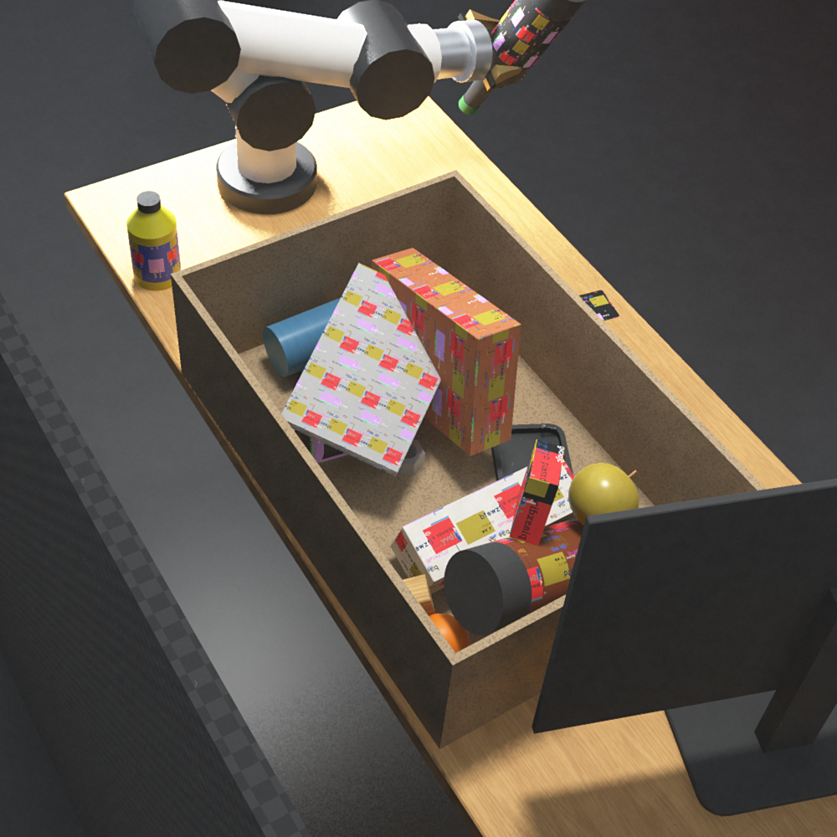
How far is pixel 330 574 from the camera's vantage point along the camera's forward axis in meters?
1.47

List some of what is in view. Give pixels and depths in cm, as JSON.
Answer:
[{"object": "box", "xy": [459, 350], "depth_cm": 149.0}]

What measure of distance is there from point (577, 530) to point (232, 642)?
3.969 ft

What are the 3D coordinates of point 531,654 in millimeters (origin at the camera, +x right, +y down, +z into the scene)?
(113, 235, 1335)

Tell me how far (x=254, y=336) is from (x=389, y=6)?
1.608 ft

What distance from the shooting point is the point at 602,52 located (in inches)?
148.62

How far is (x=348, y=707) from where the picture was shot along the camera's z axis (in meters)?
2.40

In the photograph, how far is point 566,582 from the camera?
4.518 ft

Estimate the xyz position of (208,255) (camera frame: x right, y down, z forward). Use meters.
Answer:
(-0.286, -0.222, 1.830)

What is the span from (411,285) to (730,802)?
2.156ft

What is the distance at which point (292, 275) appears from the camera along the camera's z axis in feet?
5.46

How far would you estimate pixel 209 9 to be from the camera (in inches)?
64.93

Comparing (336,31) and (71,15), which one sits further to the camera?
(71,15)

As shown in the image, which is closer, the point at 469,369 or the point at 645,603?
the point at 645,603

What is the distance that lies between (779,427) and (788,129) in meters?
1.08

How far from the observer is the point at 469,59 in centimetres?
183.7

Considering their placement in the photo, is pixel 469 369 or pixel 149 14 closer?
pixel 469 369

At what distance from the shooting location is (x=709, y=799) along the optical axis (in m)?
1.34
